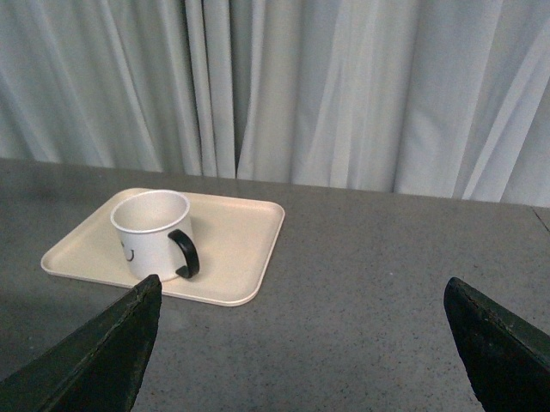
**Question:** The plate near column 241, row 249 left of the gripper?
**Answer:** Yes

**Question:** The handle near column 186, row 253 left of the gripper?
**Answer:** Yes

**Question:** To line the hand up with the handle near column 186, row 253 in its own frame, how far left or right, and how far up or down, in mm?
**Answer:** It's 111 millimetres left and 170 millimetres down in the gripper's frame.

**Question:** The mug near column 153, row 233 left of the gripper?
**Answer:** Yes

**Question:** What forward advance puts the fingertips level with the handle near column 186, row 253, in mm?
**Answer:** Still 239 millimetres.

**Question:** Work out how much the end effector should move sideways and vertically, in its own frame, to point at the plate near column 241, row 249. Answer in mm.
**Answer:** To line the gripper up with the plate near column 241, row 249 in its own frame, it should move 58 millimetres left and 226 millimetres down.

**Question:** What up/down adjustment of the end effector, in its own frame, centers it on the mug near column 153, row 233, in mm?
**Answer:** The TCP, moving up or down in the gripper frame to center on the mug near column 153, row 233, needs to go 145 millimetres down.

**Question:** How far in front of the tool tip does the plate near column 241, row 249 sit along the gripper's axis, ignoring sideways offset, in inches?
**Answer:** Approximately 12.7 inches.

